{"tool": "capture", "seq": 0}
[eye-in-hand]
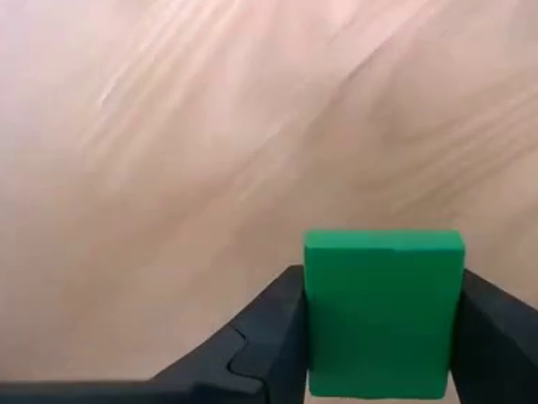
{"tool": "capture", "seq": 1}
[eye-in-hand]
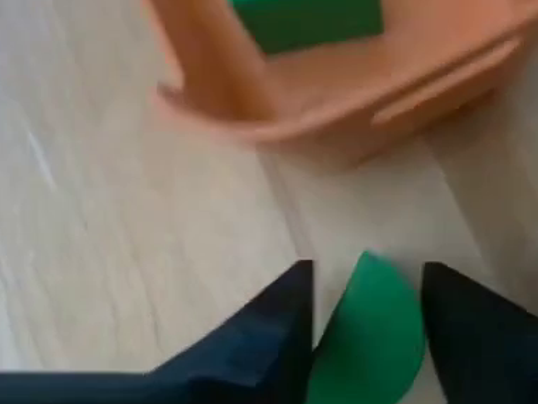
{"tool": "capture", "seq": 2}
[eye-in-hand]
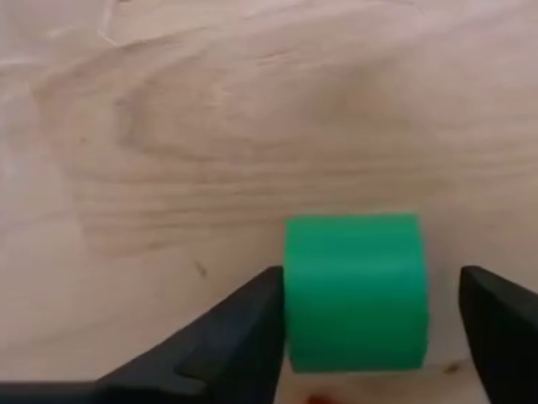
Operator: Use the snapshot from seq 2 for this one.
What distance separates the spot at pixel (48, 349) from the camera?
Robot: Depth: 12.8 cm.
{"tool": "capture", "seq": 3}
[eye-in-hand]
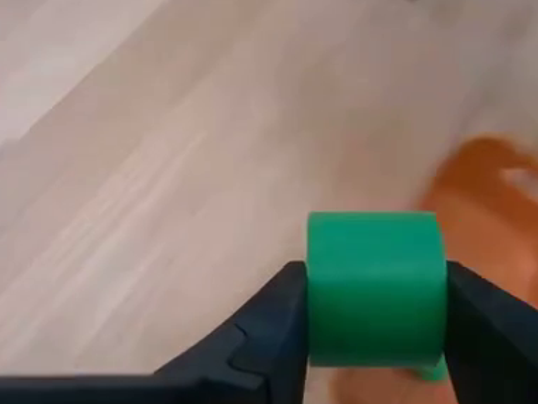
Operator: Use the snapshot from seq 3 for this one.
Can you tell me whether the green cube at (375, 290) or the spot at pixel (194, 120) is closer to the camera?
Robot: The green cube at (375, 290) sits closer.
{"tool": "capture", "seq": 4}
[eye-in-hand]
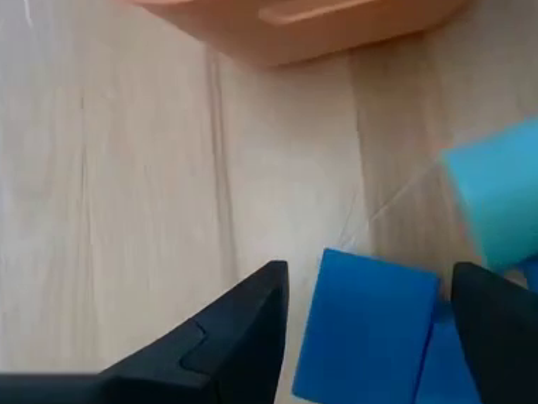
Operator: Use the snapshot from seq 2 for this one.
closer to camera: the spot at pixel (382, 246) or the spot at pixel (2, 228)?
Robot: It's the spot at pixel (382, 246).
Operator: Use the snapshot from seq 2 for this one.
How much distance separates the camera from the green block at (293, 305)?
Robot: It's about 9.5 cm away.
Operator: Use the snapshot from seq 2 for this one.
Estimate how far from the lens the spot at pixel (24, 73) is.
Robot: Around 10.9 cm.
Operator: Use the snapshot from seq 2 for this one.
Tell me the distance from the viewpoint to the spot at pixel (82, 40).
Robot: Its depth is about 10.6 cm.
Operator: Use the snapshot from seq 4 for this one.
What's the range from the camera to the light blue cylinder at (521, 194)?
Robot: About 10.6 cm.
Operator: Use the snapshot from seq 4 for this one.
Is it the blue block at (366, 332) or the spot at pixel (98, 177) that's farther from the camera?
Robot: The spot at pixel (98, 177) sits farther back.
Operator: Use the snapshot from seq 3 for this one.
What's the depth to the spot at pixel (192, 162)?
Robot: About 25.4 cm from the camera.
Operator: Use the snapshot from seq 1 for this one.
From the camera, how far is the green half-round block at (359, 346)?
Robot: Depth: 9.8 cm.
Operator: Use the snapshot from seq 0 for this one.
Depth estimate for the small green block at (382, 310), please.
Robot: Close to 8.4 cm.
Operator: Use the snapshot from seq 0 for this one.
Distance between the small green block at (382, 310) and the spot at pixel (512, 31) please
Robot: About 7.9 cm, straight-line.
